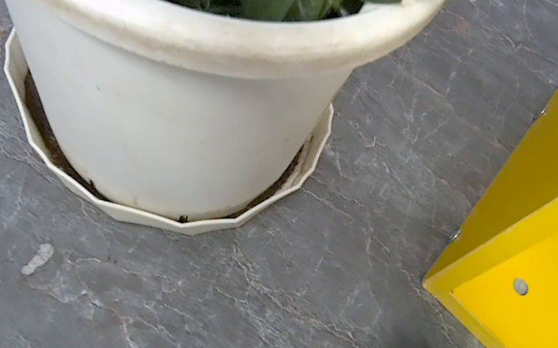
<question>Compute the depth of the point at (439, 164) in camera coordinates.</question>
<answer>313 mm.</answer>
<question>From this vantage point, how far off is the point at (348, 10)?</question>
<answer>153 mm.</answer>
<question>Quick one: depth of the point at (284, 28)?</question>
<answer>123 mm.</answer>
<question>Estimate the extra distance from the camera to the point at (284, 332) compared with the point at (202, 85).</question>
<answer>89 mm.</answer>
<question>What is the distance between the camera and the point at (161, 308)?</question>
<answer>222 mm.</answer>
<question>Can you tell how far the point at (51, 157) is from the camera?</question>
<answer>230 mm.</answer>
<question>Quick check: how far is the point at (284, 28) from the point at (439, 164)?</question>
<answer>216 mm.</answer>
